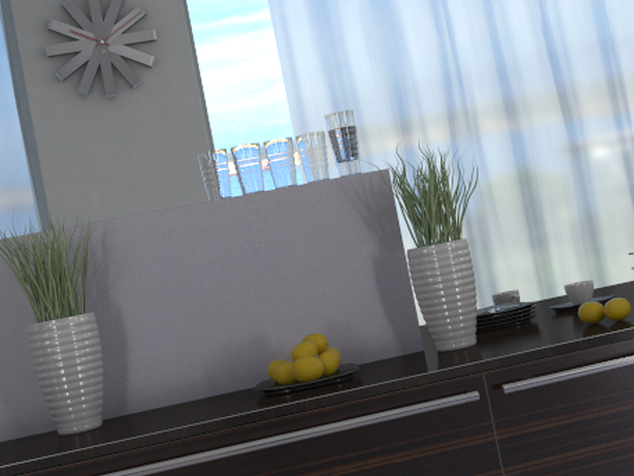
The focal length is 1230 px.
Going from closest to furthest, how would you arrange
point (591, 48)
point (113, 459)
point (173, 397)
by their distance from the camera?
point (113, 459), point (173, 397), point (591, 48)

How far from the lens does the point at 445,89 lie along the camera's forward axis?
6032 millimetres

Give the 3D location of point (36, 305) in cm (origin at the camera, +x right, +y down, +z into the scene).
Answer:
(-60, 14, 268)

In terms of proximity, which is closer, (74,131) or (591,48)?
(74,131)

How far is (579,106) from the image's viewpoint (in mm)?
6206

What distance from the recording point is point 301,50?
5962 mm

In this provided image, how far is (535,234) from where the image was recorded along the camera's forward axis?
6094 millimetres

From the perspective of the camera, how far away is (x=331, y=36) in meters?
5.99

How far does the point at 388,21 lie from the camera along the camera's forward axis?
238 inches

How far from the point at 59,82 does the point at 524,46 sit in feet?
7.51

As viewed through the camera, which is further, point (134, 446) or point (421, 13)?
point (421, 13)

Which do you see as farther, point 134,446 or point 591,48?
point 591,48

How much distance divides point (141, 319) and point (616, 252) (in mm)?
3834

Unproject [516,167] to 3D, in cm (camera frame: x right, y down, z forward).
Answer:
(99, -35, 606)

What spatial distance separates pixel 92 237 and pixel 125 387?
1.16ft

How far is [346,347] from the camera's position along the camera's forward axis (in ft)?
9.64

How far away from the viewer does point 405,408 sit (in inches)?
95.5

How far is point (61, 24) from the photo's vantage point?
5.65 metres

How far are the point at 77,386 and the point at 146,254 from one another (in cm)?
37

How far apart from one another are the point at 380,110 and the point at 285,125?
489mm

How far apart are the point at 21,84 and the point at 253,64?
112 centimetres

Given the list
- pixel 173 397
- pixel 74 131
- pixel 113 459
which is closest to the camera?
pixel 113 459

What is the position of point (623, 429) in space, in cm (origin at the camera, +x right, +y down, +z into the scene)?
(64, 40, 255)
